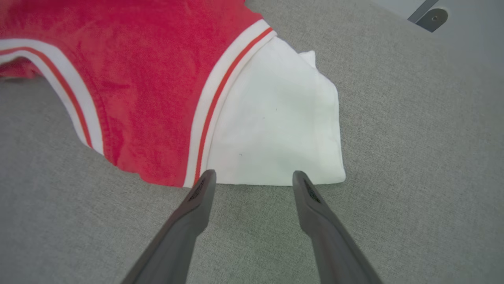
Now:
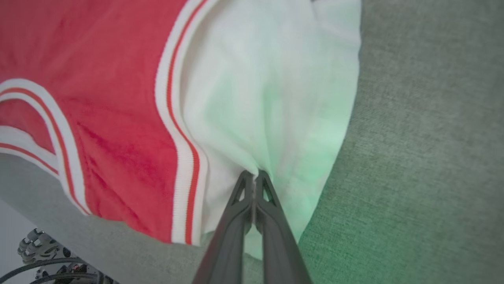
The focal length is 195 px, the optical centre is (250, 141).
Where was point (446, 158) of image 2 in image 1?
out of view
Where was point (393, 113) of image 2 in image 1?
[250, 266]
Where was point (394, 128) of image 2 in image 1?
[250, 276]
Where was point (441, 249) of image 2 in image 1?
out of view
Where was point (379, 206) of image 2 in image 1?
out of view
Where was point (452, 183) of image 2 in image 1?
out of view
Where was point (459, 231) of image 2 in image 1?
out of view
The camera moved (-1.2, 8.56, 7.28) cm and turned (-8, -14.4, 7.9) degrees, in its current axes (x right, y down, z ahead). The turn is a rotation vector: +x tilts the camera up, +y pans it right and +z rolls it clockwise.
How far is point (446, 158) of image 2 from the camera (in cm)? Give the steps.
In image 1: out of view, so can't triangulate
Depth ≈ 8.0 cm
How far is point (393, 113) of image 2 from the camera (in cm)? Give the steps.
In image 1: (250, 266)
Lens distortion: small
Without the rotation = (250, 266) rotated by (8, 14.4, -7.9) degrees = (313, 230)
Shift in y = 230 - 113 = 117 px
Pixels from centre = 230 - 141 = 89 px
Depth = (focal length × move down - pixels from centre × move ahead) / shift = (195 × 8.56 - 89 × 7.28) / 117 = (1669.2 - 647.92) / 117 = 1021.28 / 117 = 8.7 cm
